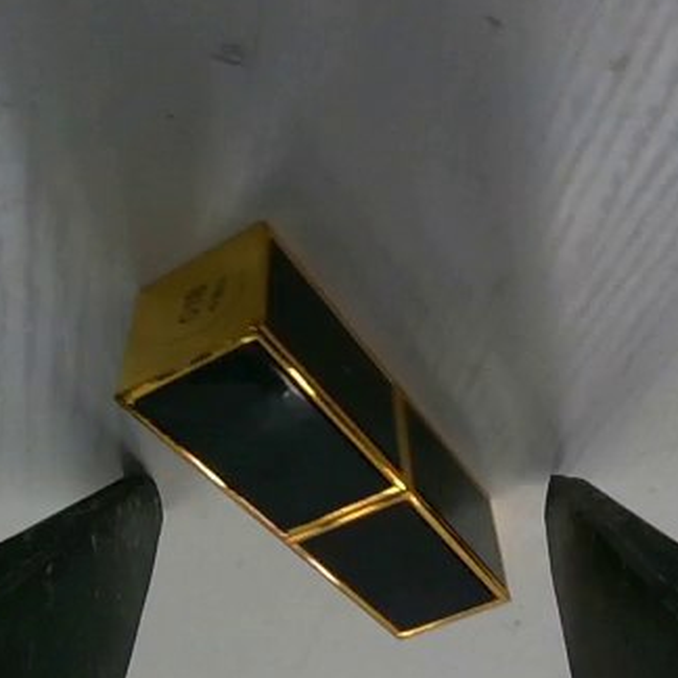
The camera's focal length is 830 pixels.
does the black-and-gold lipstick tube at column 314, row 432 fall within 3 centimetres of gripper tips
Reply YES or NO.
NO.

